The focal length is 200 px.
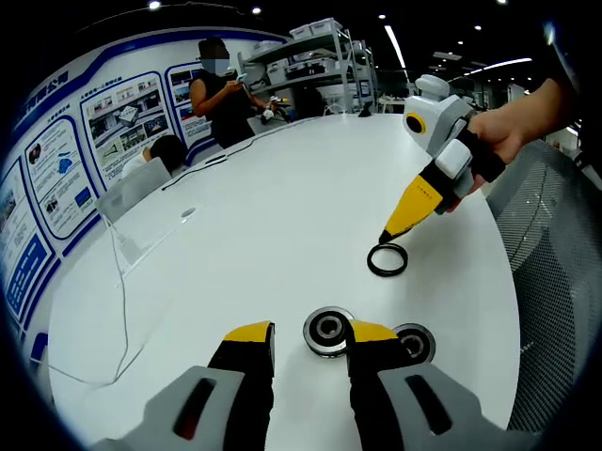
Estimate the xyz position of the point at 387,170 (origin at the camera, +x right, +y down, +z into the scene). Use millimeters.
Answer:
(171, -129, 389)

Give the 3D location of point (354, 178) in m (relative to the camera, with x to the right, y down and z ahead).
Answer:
(0.093, -0.103, 0.380)

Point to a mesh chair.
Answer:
(550, 245)

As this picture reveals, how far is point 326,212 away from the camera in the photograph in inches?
11.81

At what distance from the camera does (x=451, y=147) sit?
11.3 cm

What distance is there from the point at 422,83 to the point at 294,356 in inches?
11.71

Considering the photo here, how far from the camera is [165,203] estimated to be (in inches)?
21.10

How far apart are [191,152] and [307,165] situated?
6.785 feet

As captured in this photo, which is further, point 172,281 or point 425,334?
point 172,281

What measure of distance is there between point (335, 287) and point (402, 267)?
0.074 metres

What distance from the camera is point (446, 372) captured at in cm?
9.6

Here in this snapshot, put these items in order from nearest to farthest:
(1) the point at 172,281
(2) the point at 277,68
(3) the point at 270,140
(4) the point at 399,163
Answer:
(1) the point at 172,281 < (4) the point at 399,163 < (3) the point at 270,140 < (2) the point at 277,68

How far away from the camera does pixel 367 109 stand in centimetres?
122.2

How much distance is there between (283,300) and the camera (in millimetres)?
191

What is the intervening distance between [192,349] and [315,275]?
0.518 feet

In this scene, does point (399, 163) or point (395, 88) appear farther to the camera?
point (395, 88)

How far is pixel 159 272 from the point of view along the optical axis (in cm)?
26.1

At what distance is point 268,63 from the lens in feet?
7.377
